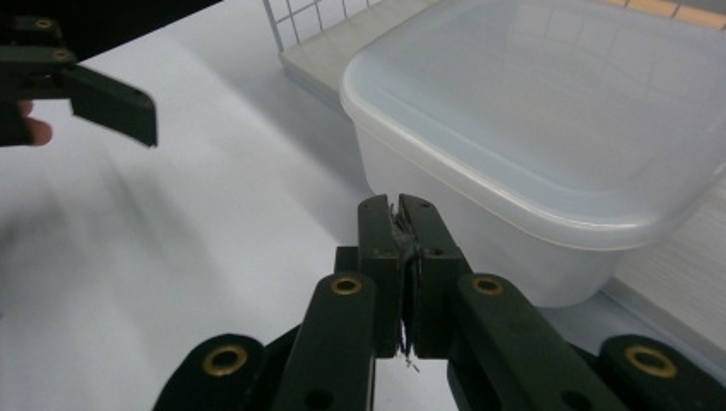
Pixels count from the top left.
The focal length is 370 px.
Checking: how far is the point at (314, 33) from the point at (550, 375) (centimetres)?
about 34.2 centimetres
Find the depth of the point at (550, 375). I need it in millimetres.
about 50 millimetres
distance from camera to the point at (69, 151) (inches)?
about 10.7 inches
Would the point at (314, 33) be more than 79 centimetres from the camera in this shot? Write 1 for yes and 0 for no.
0
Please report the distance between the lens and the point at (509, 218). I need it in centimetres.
about 11.6 centimetres
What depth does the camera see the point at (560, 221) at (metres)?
about 0.107 metres
